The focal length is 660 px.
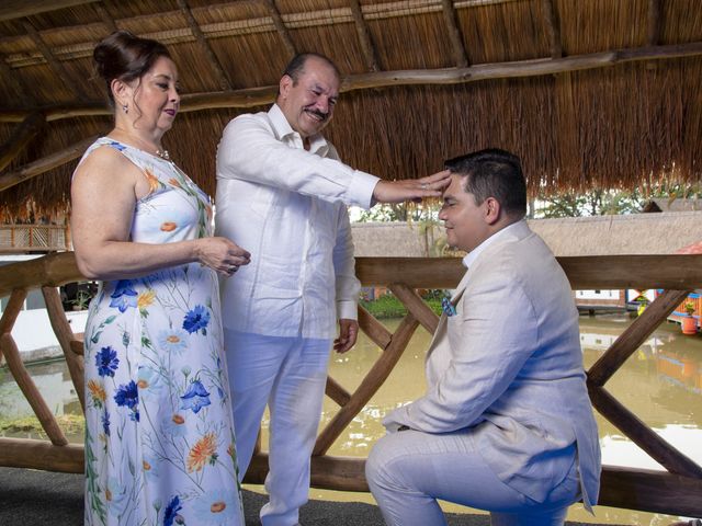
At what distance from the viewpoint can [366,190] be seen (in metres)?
1.54

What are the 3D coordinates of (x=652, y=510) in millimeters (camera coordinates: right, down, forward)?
(882, 724, 1944)

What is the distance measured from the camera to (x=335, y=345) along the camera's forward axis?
2033 mm

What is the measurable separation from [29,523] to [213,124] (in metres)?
2.04

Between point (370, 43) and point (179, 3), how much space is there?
857 millimetres

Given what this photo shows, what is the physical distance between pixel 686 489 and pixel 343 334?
108 centimetres

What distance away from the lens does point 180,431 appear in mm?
1323

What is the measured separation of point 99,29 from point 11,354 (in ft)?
5.16

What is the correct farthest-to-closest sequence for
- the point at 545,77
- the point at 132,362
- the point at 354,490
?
the point at 545,77 > the point at 354,490 > the point at 132,362

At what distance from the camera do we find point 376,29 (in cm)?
284

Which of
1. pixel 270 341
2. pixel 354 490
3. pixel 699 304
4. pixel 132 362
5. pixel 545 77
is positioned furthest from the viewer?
pixel 699 304

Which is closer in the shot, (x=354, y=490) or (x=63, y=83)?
(x=354, y=490)

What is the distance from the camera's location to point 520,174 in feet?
4.75

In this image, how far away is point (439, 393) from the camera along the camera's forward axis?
1.36m

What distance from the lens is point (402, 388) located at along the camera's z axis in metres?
7.11

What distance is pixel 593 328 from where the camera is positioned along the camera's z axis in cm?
793

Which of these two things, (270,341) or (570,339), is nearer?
(570,339)

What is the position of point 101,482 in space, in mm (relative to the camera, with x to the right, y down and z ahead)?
(-505, 445, 1345)

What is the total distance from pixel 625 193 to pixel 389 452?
2158mm

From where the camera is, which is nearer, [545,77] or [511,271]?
[511,271]

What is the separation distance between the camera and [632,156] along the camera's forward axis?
9.11ft

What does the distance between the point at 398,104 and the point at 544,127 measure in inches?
25.9

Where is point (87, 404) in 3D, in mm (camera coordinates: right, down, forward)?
(-548, 295, 1379)
